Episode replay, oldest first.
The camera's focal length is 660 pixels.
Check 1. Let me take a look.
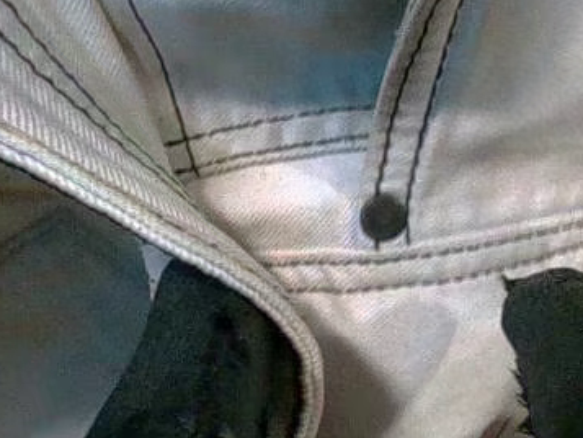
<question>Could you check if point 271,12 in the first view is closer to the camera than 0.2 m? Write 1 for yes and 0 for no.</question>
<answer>1</answer>
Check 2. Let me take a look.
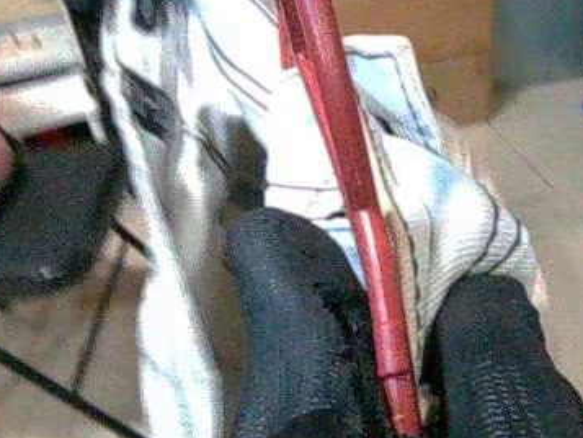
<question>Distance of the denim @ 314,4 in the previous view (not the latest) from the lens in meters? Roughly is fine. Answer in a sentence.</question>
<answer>The camera sees the denim @ 314,4 in the previous view (not the latest) at a depth of 0.10 m.</answer>
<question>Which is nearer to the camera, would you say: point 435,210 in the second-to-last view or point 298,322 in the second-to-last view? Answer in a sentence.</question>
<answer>From the camera's viewpoint, the closer of point 435,210 in the second-to-last view and point 298,322 in the second-to-last view is point 298,322 in the second-to-last view.</answer>
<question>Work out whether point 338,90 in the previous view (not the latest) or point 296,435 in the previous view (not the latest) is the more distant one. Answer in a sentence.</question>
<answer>Out of point 338,90 in the previous view (not the latest) and point 296,435 in the previous view (not the latest), the one further from the camera is point 338,90 in the previous view (not the latest).</answer>
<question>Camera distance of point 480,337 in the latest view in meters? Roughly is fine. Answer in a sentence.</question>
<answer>The scene depth at point 480,337 in the latest view is 0.07 m.</answer>
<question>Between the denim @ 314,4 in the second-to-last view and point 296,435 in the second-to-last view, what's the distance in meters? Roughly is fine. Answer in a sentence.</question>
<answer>The actual distance between the denim @ 314,4 in the second-to-last view and point 296,435 in the second-to-last view is close to 0.06 m.</answer>
